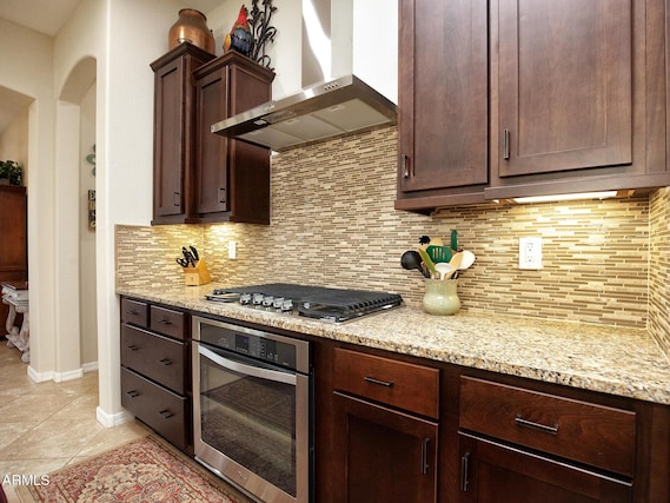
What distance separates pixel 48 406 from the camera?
8.69 ft

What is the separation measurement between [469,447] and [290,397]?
678 mm

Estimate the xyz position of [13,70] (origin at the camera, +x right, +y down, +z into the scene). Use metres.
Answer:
(-2.76, -1.56, 2.97)

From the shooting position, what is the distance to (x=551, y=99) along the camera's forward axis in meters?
1.04

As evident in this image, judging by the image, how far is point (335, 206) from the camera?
2000mm

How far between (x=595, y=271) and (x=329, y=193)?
134 centimetres

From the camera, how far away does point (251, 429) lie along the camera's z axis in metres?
1.52

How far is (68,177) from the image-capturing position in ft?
10.3

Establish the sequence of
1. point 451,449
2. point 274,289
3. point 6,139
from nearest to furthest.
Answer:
1. point 451,449
2. point 274,289
3. point 6,139

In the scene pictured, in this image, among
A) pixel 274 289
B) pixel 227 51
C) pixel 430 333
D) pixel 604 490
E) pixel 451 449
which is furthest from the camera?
pixel 227 51

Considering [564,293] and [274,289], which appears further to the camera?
[274,289]

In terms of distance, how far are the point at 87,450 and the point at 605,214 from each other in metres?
2.91

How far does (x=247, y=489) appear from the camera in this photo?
1.49 m

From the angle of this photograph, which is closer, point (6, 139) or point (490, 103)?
point (490, 103)

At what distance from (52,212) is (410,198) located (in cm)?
340

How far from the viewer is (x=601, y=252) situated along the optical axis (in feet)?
4.05

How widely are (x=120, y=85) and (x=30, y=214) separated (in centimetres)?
174

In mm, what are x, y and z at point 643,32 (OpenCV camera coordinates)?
(838, -594, 903)

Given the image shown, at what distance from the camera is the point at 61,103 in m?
3.10

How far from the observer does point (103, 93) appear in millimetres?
2373

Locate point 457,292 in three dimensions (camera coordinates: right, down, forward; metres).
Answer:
(0.57, 0.19, 1.55)

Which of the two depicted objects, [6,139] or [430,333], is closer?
[430,333]

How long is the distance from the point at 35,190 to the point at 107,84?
148 cm
